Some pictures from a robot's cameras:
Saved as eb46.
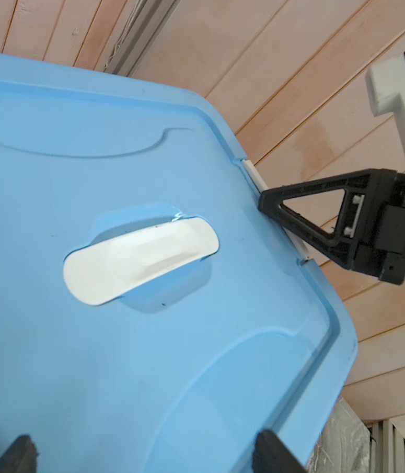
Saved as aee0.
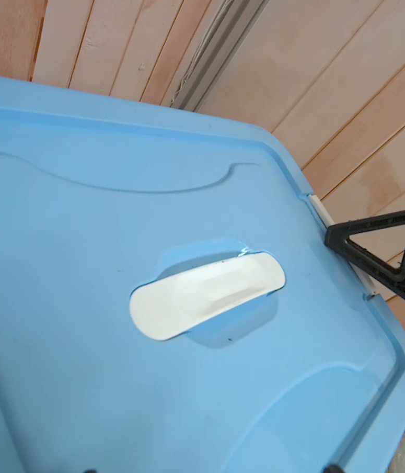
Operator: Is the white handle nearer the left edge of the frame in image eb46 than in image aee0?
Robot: Yes.
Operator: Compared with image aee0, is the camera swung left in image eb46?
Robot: No.
